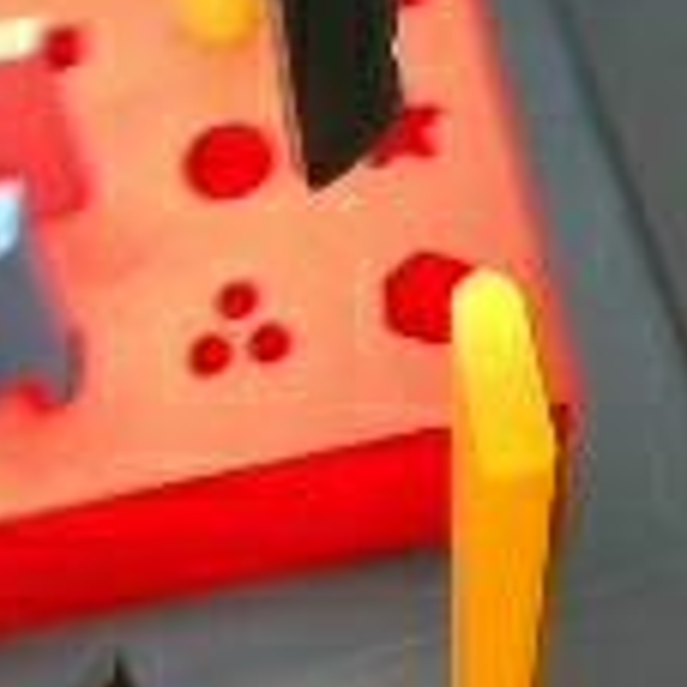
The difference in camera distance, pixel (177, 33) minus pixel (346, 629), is 98 mm.
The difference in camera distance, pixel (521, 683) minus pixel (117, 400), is -105 mm.
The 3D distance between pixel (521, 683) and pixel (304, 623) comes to 125 mm.
